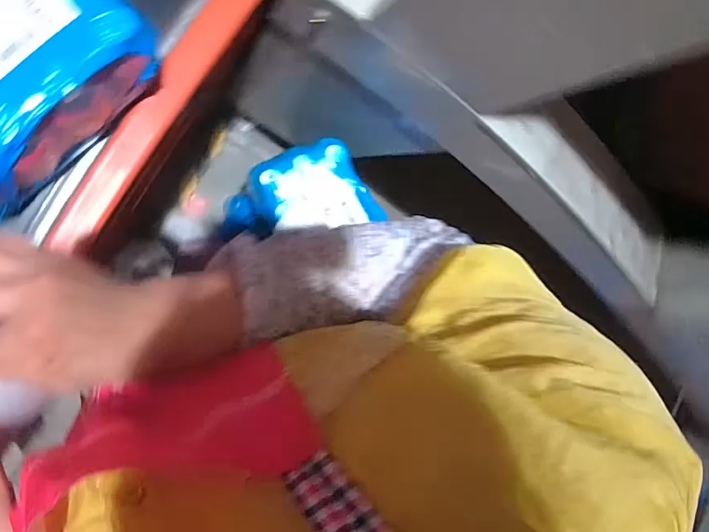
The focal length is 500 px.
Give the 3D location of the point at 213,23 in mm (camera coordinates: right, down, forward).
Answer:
(-148, -270, 494)

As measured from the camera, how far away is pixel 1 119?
30.4 cm

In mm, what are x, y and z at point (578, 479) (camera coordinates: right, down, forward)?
(86, 78, 158)

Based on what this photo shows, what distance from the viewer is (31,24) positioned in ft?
0.99

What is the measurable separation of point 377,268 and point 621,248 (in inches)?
26.61

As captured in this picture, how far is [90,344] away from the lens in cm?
22.8

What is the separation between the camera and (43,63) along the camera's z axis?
310 mm

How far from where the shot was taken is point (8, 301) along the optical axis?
205 mm

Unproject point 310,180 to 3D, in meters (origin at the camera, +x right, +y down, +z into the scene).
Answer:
(-0.070, -0.137, 0.792)

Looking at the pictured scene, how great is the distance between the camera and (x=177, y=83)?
491mm

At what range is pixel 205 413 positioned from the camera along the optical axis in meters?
0.25

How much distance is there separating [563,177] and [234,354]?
0.61m

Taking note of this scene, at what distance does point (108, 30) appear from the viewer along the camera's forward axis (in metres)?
0.34

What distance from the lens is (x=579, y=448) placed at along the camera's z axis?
0.537 ft

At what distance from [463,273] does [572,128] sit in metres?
0.54

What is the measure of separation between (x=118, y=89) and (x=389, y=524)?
0.40m
